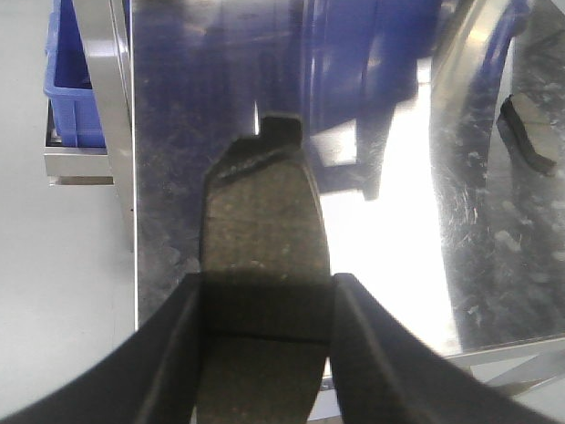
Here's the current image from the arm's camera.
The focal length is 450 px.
Between the surface at column 7, row 403 and the surface at column 172, row 146, what's closest to the camera?
The surface at column 7, row 403 and the surface at column 172, row 146 differ in depth, and the closer of them is the surface at column 172, row 146.
Looking at this photo, is the surface at column 31, row 318 farther from the camera than the surface at column 386, row 48? Write 1 for yes and 0 for no.
1
Camera-to-surface at column 32, row 305 range? Roughly is fine.
The z-distance from the camera to the surface at column 32, row 305 is 103cm.
What's the depth of the surface at column 551, row 161 in this frame? Roughly is fine.
Looking through the camera, the surface at column 551, row 161 is about 46cm away.
In the actual world, the surface at column 32, row 305 is how far from the surface at column 386, row 48? Roughly is fine.
The vector from the surface at column 32, row 305 to the surface at column 386, row 48 has a length of 94cm.
So is the surface at column 211, row 391 further from the camera than 30cm, would you say? Write 1 for yes and 0 for no.
0
How far apart, point to point, are the surface at column 7, row 403 and the surface at column 31, row 318? Roughly is fine.
The distance from the surface at column 7, row 403 to the surface at column 31, row 318 is 18cm.
So how far is the surface at column 551, row 161 from the surface at column 211, row 391? Roughly is fine.
The 3D distance between the surface at column 551, row 161 and the surface at column 211, row 391 comes to 45cm.
